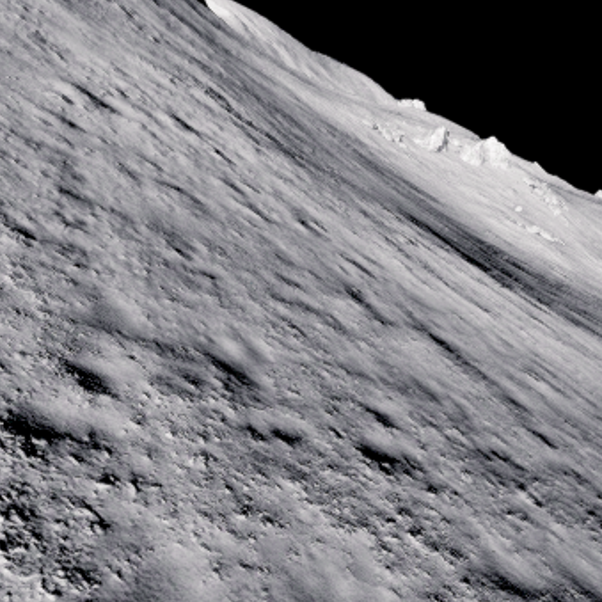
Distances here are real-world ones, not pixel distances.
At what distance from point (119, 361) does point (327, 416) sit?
2779 millimetres

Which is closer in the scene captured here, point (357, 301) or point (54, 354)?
point (54, 354)

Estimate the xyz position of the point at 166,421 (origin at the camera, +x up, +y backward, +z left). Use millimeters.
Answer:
(-1351, -6250, 1459)

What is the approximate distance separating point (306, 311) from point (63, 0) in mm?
21409

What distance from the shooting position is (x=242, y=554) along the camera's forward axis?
16.4 feet

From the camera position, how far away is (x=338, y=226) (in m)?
17.6

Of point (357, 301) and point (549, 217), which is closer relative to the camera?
point (357, 301)

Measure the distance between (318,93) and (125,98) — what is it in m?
40.2

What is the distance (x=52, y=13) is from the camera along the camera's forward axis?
74.8 ft

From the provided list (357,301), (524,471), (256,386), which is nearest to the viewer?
(256,386)

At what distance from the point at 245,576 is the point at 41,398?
2.71m

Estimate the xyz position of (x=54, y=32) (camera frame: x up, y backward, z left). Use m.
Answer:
(8.53, -20.68, 7.91)

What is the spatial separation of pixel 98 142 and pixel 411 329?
8128 millimetres

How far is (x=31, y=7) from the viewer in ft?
71.7

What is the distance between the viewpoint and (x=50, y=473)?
5019 millimetres

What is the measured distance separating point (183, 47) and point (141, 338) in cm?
2924

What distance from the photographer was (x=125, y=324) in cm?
766

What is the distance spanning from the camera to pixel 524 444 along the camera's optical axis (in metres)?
9.73

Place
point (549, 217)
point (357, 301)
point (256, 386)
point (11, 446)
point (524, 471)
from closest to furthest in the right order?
point (11, 446) → point (256, 386) → point (524, 471) → point (357, 301) → point (549, 217)

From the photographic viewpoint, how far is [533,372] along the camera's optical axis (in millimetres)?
14007

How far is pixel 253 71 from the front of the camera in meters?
45.6

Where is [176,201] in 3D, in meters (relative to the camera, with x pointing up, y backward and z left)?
(2.02, -12.77, 2.58)

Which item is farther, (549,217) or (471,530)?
(549,217)
